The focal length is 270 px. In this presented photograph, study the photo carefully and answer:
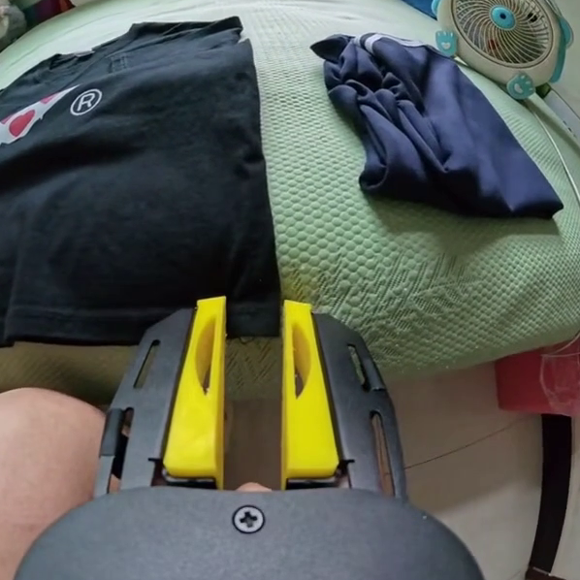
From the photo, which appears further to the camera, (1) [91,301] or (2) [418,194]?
(2) [418,194]

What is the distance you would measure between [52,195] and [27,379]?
6.36 inches

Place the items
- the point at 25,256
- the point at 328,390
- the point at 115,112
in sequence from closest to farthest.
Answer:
the point at 328,390 < the point at 25,256 < the point at 115,112

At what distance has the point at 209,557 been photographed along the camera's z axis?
33 millimetres

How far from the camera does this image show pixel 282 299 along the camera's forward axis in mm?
170

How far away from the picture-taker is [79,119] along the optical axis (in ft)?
0.606

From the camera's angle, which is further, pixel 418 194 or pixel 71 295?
pixel 418 194

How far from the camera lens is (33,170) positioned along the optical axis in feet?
0.565

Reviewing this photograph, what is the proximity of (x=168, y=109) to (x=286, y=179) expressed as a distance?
131mm

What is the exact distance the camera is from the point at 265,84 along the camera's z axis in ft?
0.777

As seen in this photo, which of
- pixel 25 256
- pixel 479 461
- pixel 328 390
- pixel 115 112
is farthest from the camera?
pixel 479 461

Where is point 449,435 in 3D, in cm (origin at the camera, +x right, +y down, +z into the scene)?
(44.6, 37.9, 60.3)

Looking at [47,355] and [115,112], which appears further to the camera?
[115,112]

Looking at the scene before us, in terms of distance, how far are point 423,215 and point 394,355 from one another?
0.109m

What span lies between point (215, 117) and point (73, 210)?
0.138 m

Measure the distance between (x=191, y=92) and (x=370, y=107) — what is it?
15.7 centimetres

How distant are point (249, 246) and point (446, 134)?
7.19 inches

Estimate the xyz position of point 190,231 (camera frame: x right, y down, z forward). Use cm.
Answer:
(-6.4, -4.0, 16.8)

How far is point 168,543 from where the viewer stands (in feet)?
0.108

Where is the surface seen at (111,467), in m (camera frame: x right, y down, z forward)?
(-0.045, 0.045, 0.049)

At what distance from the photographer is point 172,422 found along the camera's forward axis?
62 mm

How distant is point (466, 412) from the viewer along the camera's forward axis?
63.2 cm

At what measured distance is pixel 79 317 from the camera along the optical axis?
5.80 inches
